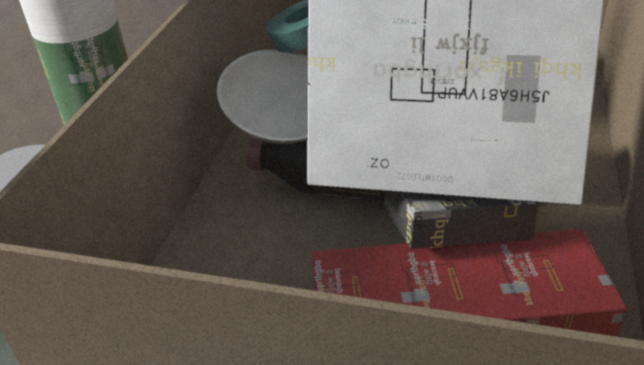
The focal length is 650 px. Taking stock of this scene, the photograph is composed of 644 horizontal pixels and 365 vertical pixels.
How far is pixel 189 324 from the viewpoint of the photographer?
336 mm

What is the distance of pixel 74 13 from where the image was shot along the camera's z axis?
1.809 ft

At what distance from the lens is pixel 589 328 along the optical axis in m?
0.43

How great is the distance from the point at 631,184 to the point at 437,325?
1.151ft

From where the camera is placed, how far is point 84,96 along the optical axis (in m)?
0.60

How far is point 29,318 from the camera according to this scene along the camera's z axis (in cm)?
37.1

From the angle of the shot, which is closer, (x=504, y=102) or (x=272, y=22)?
(x=504, y=102)

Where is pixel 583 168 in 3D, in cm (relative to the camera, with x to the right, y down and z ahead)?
(16.7, -0.9, 41.4)

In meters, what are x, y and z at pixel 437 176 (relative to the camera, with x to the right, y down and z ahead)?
(0.078, -0.004, 0.439)

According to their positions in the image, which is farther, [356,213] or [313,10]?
[356,213]

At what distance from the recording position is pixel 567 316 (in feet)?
1.37

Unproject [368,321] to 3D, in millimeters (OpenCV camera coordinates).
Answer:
(22, 64, 300)

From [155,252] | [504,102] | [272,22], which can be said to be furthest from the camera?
[272,22]

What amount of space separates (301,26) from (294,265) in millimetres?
212

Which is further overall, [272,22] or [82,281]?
[272,22]

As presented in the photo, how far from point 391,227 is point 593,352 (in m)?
0.31

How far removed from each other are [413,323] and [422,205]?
6.50 inches

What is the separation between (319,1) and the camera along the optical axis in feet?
1.42

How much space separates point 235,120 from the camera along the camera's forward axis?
0.56 metres

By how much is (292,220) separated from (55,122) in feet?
1.77

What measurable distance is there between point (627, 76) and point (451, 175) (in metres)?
0.29

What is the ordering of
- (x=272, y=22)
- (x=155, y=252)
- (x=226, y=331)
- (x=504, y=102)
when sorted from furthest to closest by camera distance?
(x=272, y=22) → (x=155, y=252) → (x=504, y=102) → (x=226, y=331)

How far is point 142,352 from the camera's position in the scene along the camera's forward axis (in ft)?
1.20
